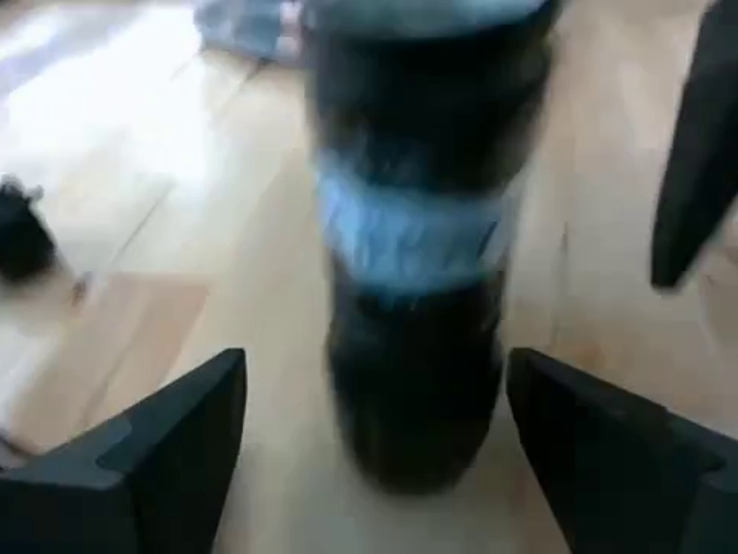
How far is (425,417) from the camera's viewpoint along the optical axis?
9.4cm

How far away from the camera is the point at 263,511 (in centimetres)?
10.4

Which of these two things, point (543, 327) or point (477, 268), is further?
point (543, 327)

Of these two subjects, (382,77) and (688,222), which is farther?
(688,222)

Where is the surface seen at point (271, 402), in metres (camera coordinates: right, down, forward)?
(-0.025, 0.031, 0.124)

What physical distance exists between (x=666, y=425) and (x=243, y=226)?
14.1 centimetres

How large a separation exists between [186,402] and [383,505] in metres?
0.052

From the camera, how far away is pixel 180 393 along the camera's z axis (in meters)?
0.079

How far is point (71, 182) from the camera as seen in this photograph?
0.666 feet

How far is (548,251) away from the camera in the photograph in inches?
6.38

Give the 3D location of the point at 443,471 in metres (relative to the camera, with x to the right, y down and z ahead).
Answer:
(0.015, 0.041, 0.105)

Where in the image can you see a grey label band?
(414,231)

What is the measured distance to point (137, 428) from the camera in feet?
0.219

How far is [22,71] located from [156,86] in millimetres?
109

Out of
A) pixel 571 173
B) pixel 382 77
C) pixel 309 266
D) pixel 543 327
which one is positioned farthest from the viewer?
pixel 571 173

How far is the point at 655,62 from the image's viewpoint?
0.868 feet

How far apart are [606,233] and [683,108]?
0.163ft

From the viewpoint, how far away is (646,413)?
7.7 centimetres
